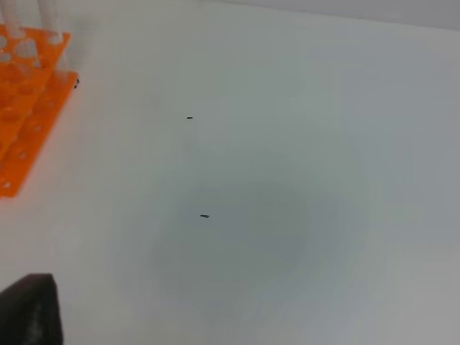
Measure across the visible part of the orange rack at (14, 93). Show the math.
Actual size ~ 14.0 cm
Edge pixels: (18, 40), (18, 192)
Apparent size = 192 - 40 = 152 px
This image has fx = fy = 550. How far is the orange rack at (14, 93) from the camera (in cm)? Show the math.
Depth = focal length * actual size / apparent size = 550 * 14.0 / 152 = 50.7 cm
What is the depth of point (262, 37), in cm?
65.9
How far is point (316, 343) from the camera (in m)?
0.406
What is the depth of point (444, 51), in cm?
67.6
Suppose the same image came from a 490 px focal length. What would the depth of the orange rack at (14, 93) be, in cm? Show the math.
Depth = focal length * actual size / apparent size = 490 * 14.0 / 152 = 45.1 cm
